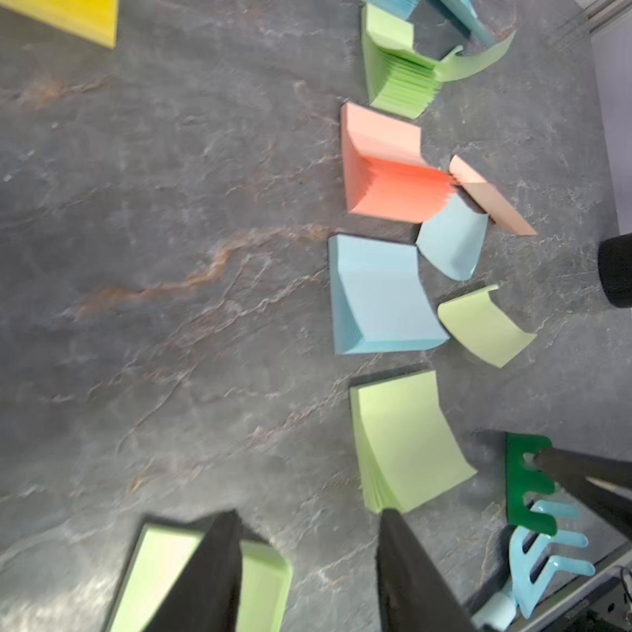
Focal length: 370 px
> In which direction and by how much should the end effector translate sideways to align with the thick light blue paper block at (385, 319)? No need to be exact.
About 6 cm right.
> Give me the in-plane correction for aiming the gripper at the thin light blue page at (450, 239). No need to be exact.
Translate 13 cm right and 0 cm up.
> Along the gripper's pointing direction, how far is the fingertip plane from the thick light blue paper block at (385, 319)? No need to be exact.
Roughly 15 cm.
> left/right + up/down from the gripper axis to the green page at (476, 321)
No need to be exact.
It's 15 cm right and 5 cm down.
